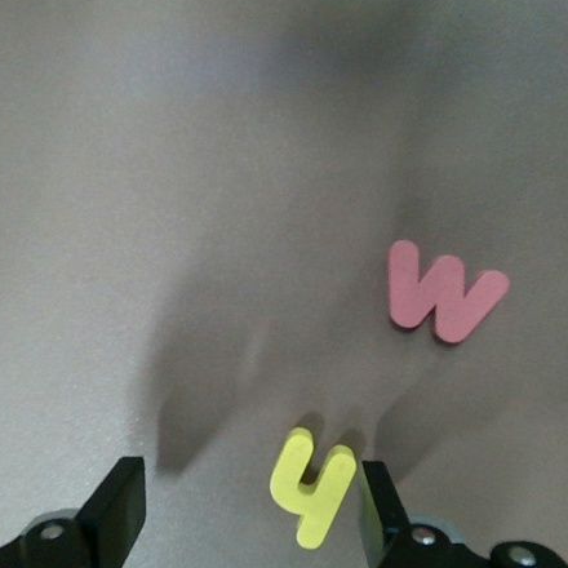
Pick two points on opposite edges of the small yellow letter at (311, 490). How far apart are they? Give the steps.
True size ≈ 2.3 cm
Edge pixels: (272, 473), (339, 503)
Size in the image = sqrt((339 - 272)^2 + (503 - 473)^2) = 73 px
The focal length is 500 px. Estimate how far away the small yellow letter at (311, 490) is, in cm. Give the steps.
Depth = focal length * true size / size in the image = 500 * 2.3 / 73 = 15.8 cm
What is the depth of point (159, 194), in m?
0.155
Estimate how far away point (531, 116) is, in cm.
14.6
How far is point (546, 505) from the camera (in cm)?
15.8
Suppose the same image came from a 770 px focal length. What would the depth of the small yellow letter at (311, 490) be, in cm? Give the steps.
Depth = focal length * true size / size in the image = 770 * 2.3 / 73 = 24.3 cm
